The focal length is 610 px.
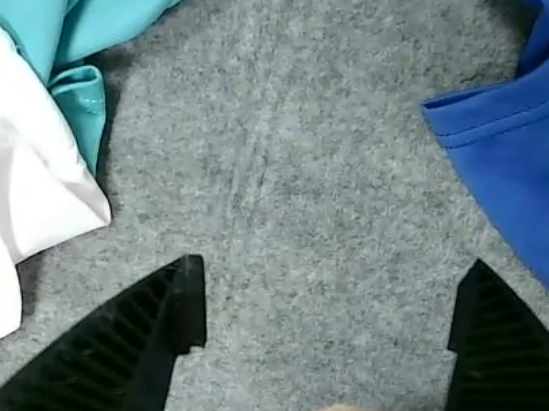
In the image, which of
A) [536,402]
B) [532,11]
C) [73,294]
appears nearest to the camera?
[536,402]

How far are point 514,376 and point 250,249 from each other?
0.560ft

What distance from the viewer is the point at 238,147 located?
0.798 ft

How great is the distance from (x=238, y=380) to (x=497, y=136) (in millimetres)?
152

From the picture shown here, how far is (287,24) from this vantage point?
0.227 metres

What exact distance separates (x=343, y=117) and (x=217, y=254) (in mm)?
77

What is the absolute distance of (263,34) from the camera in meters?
0.228

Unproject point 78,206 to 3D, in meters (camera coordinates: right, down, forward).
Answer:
(-0.079, 0.001, 0.242)

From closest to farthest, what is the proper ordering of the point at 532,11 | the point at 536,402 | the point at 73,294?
1. the point at 536,402
2. the point at 532,11
3. the point at 73,294

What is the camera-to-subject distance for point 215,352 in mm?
277

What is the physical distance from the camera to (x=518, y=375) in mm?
95

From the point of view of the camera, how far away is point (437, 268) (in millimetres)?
262

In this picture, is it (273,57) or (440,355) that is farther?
(440,355)

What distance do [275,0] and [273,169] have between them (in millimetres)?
65

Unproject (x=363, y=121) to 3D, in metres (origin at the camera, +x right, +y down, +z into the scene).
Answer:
(0.034, -0.033, 0.240)

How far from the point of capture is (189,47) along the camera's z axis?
0.752 ft

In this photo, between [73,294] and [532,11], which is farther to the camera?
[73,294]

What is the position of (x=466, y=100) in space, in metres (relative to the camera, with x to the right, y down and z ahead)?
(0.070, -0.039, 0.229)

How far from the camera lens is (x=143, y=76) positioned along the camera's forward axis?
0.233 metres

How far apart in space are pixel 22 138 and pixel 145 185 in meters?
0.052

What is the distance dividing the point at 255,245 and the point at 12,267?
0.099 m

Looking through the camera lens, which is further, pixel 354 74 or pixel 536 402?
pixel 354 74

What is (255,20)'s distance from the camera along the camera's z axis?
22.6 centimetres
